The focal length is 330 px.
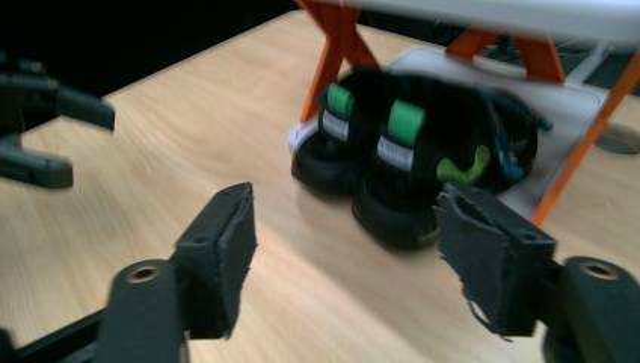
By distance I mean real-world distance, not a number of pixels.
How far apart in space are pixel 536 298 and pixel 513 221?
1.7 cm

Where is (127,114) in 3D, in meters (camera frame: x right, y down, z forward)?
(-0.257, -0.090, 0.437)

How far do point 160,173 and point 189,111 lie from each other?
11.5 cm

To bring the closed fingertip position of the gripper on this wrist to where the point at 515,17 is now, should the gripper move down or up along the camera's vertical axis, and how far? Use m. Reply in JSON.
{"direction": "up", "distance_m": 0.079}

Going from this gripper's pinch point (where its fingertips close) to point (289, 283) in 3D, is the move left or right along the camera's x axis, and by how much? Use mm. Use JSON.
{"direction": "left", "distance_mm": 31}

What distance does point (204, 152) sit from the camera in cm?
36.4

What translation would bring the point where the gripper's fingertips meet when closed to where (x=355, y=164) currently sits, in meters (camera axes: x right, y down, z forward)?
(0.020, -0.020, 0.150)

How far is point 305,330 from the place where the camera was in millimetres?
219

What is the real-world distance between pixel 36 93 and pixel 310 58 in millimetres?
344

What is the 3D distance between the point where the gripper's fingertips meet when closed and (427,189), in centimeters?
13.8

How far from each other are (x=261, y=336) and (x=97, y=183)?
0.832 ft

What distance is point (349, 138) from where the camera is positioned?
0.836ft

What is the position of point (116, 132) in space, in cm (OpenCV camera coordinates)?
(-25.4, -6.1, 40.9)

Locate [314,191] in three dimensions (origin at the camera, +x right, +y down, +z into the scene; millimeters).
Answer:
(-4, 9, 306)

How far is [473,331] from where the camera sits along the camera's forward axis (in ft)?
0.684

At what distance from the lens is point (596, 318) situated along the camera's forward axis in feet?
0.170

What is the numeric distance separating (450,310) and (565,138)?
21.2cm

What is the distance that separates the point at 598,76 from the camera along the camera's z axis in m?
1.503

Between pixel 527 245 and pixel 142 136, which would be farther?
pixel 142 136

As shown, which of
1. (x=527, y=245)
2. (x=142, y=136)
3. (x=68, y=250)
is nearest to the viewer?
(x=527, y=245)

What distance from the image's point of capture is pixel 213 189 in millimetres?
321

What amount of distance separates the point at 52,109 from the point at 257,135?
183mm

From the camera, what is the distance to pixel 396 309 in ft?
0.732

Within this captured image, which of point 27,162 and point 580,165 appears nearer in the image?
point 27,162

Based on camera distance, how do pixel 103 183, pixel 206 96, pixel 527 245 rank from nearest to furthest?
pixel 527 245 → pixel 103 183 → pixel 206 96

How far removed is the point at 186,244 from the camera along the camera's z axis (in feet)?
0.221
